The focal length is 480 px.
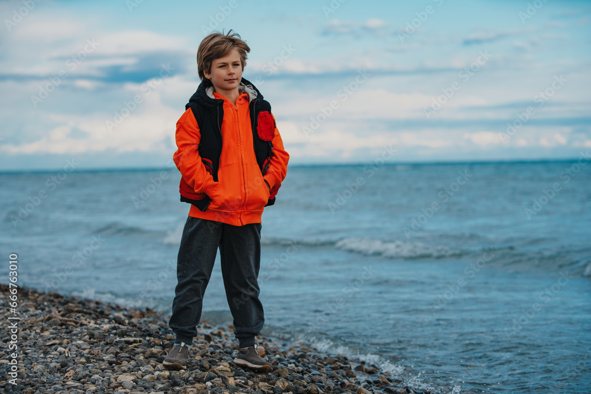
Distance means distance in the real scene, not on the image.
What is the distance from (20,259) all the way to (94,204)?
18.5 meters

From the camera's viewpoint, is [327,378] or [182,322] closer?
[182,322]

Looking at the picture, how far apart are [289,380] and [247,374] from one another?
339 mm

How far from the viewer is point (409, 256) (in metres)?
11.8

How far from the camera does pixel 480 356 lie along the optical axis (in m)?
5.34

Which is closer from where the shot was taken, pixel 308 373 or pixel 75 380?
pixel 75 380

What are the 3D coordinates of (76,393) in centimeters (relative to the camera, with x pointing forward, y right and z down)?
(317, -144, 129)

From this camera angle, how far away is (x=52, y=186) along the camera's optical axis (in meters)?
51.4

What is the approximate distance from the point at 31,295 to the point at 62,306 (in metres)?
1.32

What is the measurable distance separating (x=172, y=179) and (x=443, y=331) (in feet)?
177

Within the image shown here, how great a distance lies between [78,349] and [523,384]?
409 centimetres

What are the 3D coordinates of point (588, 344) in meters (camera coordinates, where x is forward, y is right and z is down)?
(5.61, 3.41, 1.71)

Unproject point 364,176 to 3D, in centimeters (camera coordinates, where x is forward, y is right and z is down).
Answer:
(5981, 860, -249)

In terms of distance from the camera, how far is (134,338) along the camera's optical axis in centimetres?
443

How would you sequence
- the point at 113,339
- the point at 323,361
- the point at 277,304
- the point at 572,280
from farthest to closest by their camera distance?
the point at 572,280
the point at 277,304
the point at 323,361
the point at 113,339

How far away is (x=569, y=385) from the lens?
4574mm

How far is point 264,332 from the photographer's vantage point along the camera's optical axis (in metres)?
6.43

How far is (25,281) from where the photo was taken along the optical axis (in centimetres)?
936

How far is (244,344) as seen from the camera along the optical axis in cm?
376

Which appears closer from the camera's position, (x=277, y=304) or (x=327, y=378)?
(x=327, y=378)

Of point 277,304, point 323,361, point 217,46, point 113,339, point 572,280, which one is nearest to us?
point 217,46

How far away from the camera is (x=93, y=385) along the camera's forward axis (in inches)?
131

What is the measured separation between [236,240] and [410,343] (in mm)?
3198
